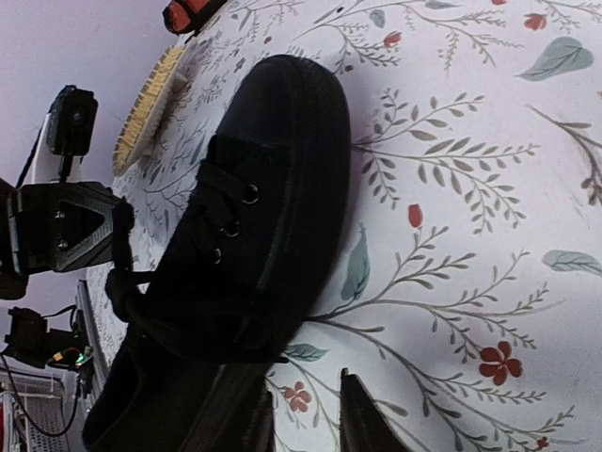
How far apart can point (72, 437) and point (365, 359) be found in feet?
2.340

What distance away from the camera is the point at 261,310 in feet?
0.404

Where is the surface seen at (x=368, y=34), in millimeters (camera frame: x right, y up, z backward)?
(39, 112, -164)

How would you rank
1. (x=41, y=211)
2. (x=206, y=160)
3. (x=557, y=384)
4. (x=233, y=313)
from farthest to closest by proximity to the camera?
(x=41, y=211) → (x=206, y=160) → (x=233, y=313) → (x=557, y=384)

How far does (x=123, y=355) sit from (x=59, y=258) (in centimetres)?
10.5

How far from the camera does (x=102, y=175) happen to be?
604mm

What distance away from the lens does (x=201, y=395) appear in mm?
128

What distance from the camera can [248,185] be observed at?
12.7 cm

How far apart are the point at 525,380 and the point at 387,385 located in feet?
0.164

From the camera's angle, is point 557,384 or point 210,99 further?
point 210,99

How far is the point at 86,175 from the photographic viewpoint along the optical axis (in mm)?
579

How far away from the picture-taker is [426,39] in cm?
13.4

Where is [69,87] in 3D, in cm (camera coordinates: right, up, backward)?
(-18.4, 10.8, -19.0)

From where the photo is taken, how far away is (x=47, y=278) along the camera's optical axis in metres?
0.569

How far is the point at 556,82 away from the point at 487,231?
0.065m

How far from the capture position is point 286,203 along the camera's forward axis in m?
0.120

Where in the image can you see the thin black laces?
(222, 193)

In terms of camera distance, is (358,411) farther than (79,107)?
No
